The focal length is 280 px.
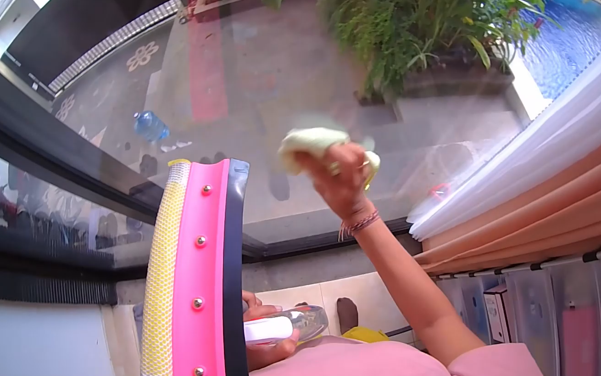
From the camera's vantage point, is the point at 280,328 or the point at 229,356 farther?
the point at 280,328

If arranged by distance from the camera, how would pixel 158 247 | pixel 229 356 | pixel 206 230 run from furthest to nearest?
pixel 206 230 > pixel 158 247 > pixel 229 356

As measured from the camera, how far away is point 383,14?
184.4 cm

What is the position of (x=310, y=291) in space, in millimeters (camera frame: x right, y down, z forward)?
(39, 495, 1301)

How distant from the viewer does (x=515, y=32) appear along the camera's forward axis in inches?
57.07

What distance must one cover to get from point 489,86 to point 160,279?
94.66 inches

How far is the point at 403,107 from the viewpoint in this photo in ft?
6.63

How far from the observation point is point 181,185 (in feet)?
0.89

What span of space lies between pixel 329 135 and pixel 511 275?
2.065 ft

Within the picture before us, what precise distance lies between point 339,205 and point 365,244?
73 millimetres

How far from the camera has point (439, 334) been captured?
31.2cm

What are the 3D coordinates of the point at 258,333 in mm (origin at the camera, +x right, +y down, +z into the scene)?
(-45, 141, 249)

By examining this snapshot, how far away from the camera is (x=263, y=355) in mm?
301

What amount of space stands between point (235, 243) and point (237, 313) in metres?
0.06

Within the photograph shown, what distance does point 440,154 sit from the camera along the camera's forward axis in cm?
160.8

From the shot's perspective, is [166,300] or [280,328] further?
[280,328]

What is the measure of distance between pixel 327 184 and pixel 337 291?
1077mm

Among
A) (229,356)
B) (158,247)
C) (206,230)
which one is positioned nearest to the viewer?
(229,356)

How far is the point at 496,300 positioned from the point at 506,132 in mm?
1825

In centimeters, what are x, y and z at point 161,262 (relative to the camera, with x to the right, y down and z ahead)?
(-12.0, 6.1, 21.4)

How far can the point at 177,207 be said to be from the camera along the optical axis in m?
0.25

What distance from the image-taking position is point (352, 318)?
1.19 meters
